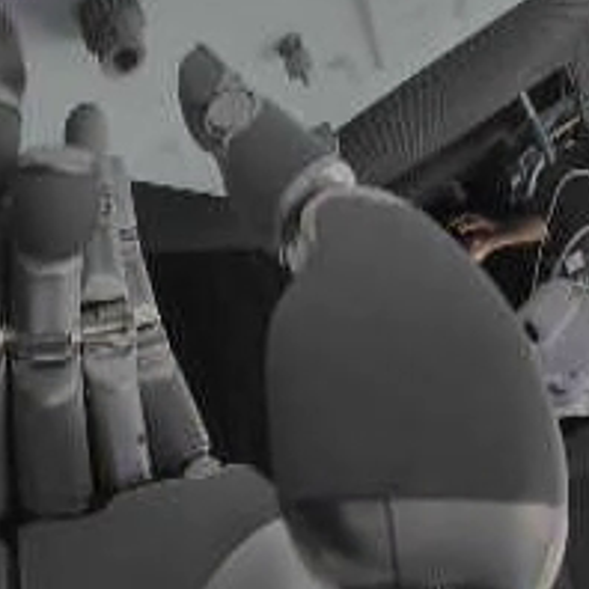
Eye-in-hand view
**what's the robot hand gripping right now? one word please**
nothing

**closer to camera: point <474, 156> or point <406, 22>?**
Point <406, 22>.

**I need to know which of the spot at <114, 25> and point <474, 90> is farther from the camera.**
Point <474, 90>.

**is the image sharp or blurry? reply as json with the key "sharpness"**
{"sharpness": "blurry"}

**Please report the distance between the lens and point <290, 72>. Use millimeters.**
Approximately 185 mm.

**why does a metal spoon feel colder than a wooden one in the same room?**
metal conducts heat away from your hand faster than wood does.

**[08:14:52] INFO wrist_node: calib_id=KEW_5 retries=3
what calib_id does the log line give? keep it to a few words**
calib_id is KEW_5

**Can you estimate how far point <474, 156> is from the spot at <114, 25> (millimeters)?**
Approximately 1694 mm.

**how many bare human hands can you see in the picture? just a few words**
just one

